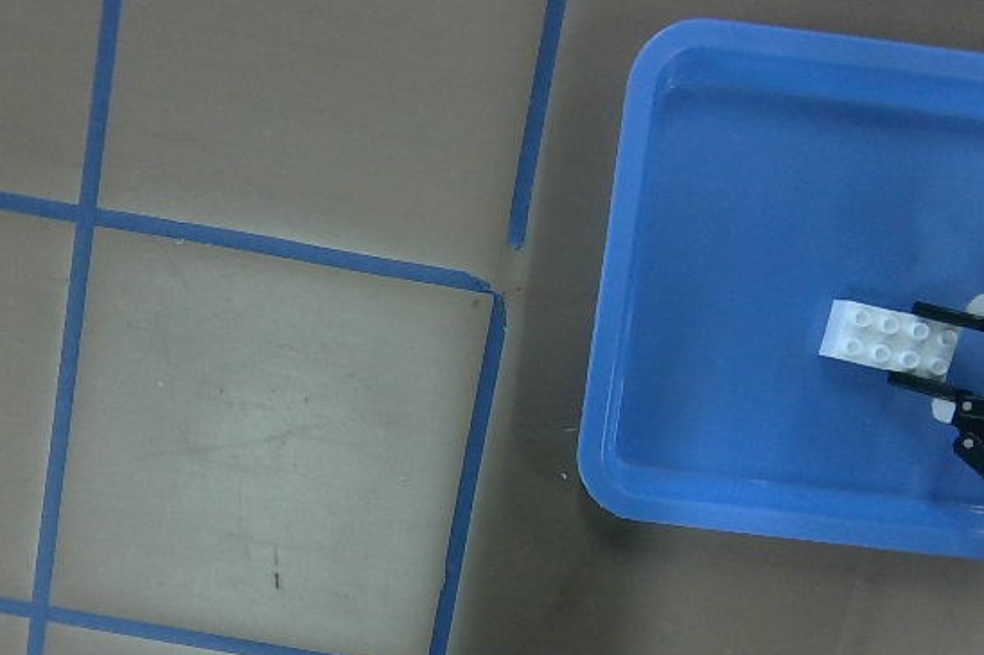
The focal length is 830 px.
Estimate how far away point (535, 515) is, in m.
0.492
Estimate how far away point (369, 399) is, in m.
0.485
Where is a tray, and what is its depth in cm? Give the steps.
Position in the image: (778, 506)
Opposite edges: (799, 538), (855, 39)
Span in pixels = √((855 − 799)² + (538 − 39)²) = 502 px
Actual span ≈ 26.6 cm
Distance from the camera = focal length × actual span ÷ span in pixels = 830 × 26.6 ÷ 502 = 44.0 cm
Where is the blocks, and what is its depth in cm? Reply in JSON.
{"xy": [886, 336], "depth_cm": 45.5}
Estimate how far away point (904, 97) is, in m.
0.452
